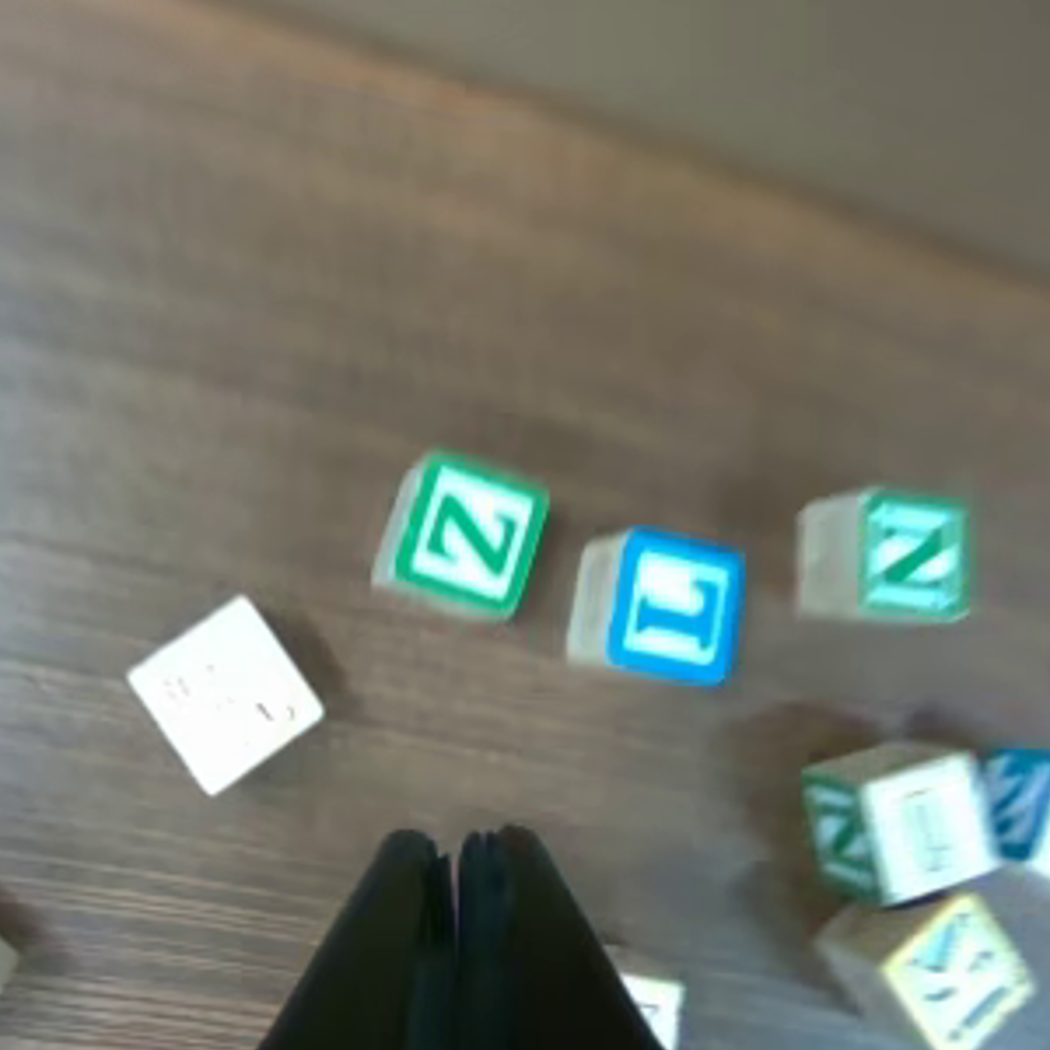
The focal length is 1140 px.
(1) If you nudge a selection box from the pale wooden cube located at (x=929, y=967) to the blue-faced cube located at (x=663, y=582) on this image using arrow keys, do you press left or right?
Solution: left
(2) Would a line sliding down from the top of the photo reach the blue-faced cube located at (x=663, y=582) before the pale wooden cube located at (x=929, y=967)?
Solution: yes
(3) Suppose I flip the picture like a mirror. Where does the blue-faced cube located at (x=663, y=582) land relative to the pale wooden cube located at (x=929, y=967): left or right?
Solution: right
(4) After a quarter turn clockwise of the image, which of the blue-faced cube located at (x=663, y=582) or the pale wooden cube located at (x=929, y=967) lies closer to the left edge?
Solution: the pale wooden cube
